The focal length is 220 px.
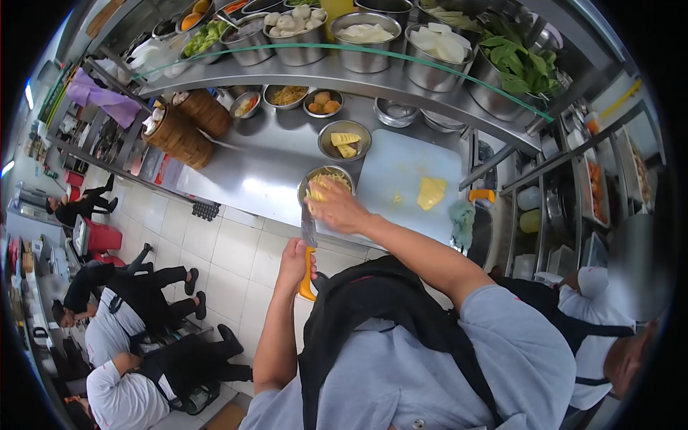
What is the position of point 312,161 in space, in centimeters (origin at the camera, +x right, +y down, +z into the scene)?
(-8.4, -20.9, 76.0)

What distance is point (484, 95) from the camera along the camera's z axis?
292mm

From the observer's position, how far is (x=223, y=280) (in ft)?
4.988

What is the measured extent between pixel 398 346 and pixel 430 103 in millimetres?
441

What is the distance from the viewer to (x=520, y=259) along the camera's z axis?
1061 mm

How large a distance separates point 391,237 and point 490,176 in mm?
1024

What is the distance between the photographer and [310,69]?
0.389 metres

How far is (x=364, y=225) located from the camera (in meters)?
0.504

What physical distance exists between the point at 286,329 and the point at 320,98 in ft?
2.527

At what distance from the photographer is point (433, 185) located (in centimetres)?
67.1

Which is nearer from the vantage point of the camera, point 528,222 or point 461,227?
point 461,227

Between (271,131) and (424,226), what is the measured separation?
2.209ft

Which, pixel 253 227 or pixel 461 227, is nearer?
pixel 461 227

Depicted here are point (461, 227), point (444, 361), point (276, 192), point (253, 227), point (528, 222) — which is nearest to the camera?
point (444, 361)

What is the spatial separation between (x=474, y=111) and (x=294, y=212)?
0.610 m

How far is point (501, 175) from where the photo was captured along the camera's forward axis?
1515mm

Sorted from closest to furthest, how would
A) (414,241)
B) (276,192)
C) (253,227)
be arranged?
1. (414,241)
2. (276,192)
3. (253,227)

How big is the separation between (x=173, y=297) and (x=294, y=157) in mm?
1752

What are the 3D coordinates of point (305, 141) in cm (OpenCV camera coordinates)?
(-11.2, -29.4, 78.0)

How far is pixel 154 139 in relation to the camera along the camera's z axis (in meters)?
0.508

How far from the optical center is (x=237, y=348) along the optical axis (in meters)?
1.387

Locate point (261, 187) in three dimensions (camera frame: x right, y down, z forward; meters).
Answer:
(-0.273, -0.123, 0.769)

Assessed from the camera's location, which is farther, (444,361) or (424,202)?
(424,202)
